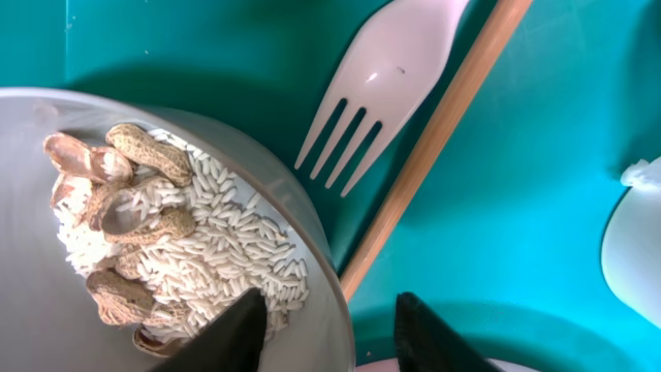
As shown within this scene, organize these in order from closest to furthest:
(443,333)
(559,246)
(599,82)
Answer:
(443,333), (599,82), (559,246)

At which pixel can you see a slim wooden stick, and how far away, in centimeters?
[432,145], 9.6 centimeters

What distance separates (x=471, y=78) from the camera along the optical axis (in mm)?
87

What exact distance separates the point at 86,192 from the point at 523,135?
0.463ft

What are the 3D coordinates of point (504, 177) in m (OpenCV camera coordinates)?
(0.055, -0.003, 0.106)

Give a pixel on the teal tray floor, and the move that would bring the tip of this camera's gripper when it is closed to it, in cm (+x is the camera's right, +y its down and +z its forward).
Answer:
(537, 207), offset (6.8, -2.7, 1.4)

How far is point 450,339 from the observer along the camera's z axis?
6.6 cm

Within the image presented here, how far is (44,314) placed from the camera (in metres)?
0.114

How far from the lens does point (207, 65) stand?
10.0 centimetres

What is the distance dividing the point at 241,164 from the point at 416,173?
0.051 m

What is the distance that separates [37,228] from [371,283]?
0.116m

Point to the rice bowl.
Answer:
(309, 233)

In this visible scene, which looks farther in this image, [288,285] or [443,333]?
[288,285]

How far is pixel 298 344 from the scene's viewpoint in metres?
0.119

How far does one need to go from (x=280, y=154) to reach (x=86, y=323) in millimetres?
96

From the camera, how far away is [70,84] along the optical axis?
105 millimetres

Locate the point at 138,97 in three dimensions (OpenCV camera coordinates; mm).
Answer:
(-61, -28, 105)

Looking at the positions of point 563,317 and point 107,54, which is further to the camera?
point 563,317

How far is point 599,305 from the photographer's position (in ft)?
0.401

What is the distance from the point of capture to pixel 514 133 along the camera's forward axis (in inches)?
3.96
